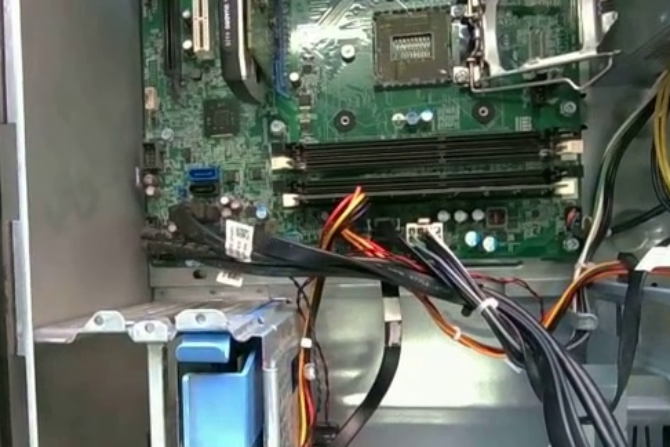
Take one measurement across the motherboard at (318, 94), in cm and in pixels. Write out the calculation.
True span ≈ 24.2 cm
Edge pixels: (145, 94), (581, 94)
Apparent span = 581 − 145 = 436 px
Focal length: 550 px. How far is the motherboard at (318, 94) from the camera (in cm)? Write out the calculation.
Distance = focal length × true span ÷ apparent span = 550 × 24.2 ÷ 436 = 30.5 cm
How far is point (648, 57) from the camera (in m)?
0.25
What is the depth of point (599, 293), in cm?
26.2
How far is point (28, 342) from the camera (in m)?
0.18
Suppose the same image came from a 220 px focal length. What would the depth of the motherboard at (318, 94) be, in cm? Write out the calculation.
Distance = focal length × true span ÷ apparent span = 220 × 24.2 ÷ 436 = 12.2 cm
